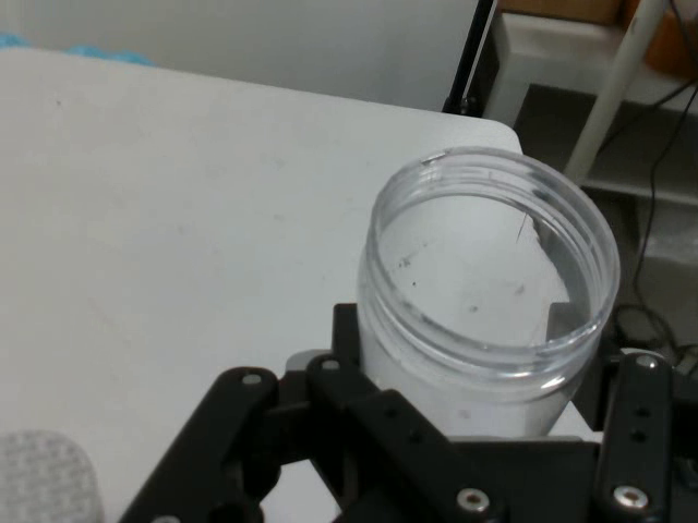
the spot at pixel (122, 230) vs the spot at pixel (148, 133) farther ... The spot at pixel (148, 133).
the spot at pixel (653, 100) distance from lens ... 113.4 centimeters.
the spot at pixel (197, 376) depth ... 47.5 centimeters.
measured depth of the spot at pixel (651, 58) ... 111.0 centimeters.
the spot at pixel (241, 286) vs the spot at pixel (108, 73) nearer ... The spot at pixel (241, 286).
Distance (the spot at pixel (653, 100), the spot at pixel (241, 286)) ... 89.9 centimeters.
